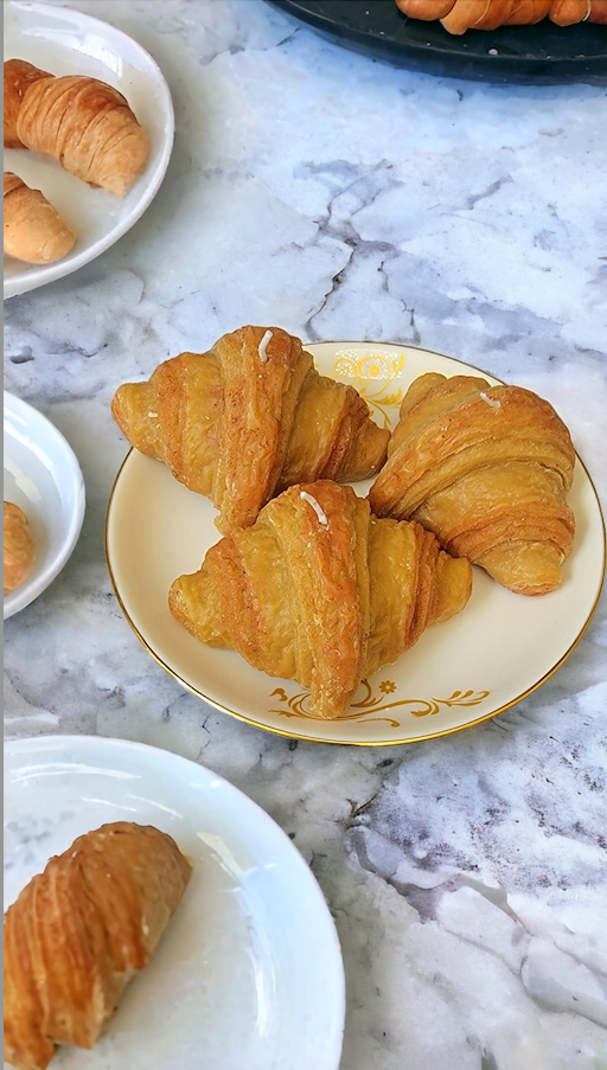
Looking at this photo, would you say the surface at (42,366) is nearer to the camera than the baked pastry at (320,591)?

No.

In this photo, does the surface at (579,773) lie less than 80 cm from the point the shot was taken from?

Yes.

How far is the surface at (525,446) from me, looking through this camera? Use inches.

Approximately 17.8 in.

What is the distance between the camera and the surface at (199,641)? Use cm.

Approximately 44.4 cm.

